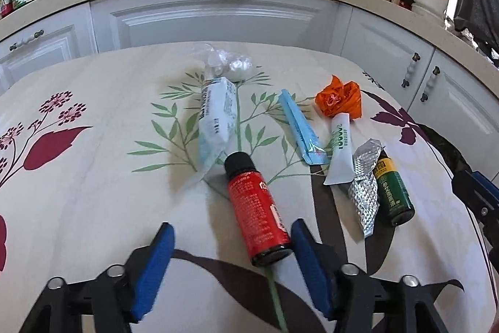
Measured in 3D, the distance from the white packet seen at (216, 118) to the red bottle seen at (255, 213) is seven centimetres.
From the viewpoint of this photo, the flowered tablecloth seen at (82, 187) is fourteen centimetres away.
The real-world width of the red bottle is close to two centimetres.
